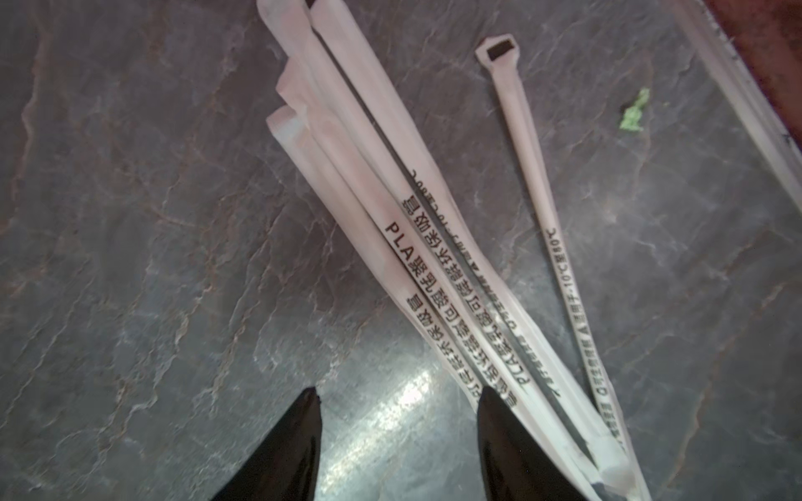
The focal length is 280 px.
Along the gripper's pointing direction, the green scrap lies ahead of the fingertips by 0.06 meters.
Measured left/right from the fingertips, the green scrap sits 0.10 meters to the right.
